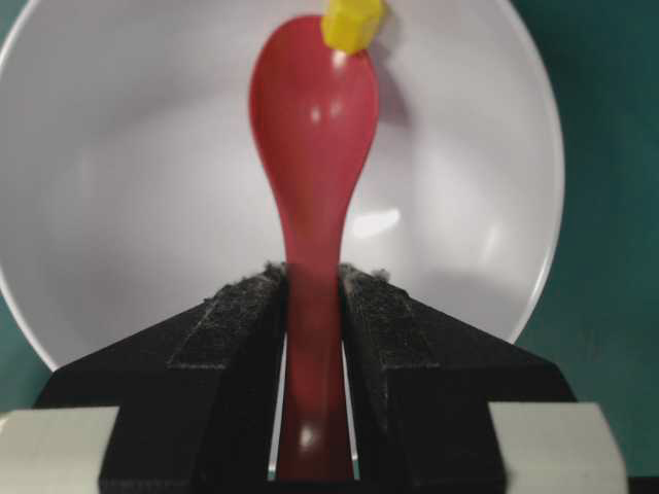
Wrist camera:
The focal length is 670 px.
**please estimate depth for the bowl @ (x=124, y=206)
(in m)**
0.220m

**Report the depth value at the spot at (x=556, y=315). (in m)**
0.247m

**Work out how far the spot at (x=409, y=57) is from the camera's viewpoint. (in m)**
0.207m

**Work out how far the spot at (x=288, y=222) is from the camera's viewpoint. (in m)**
0.168m

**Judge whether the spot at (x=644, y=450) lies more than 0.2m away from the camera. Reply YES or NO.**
YES

